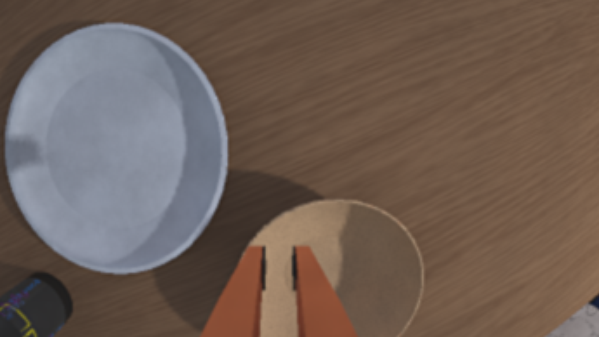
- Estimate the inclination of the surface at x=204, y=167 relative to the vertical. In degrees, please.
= 68
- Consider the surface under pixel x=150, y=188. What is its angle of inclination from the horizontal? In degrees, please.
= 0
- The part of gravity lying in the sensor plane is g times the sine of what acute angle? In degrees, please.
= 9
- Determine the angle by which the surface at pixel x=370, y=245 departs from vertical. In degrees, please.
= 59
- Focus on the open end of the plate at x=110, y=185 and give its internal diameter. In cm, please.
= 17.1
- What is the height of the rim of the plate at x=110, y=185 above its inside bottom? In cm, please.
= 1.8
